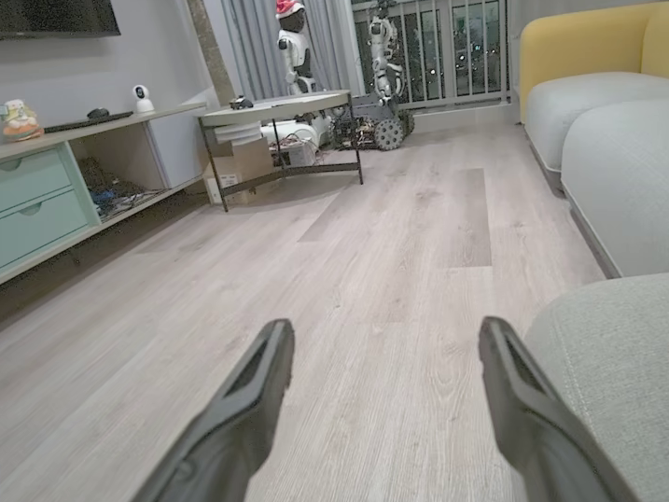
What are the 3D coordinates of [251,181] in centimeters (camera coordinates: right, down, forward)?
(-41.9, -35.4, 246.5)

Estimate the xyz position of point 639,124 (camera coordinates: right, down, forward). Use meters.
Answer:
(0.768, -0.319, 1.103)

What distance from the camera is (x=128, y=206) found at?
2.09 meters

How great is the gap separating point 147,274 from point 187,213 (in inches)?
30.77

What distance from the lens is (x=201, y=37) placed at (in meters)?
2.82

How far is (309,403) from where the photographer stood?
93.4 centimetres

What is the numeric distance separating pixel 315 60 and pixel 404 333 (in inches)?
121.61

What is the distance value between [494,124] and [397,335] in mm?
2764

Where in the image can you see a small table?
[285,105]

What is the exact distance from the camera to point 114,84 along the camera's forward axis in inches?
96.68

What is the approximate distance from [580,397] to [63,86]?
8.062 feet

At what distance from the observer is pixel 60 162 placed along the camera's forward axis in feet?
5.75

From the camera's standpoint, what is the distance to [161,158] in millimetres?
2234

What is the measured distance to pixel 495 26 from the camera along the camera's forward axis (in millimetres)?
3443

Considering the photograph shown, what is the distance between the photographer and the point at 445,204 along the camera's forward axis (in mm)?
1903

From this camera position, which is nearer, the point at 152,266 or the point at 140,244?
the point at 152,266

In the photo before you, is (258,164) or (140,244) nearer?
(140,244)

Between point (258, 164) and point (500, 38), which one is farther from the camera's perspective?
point (500, 38)
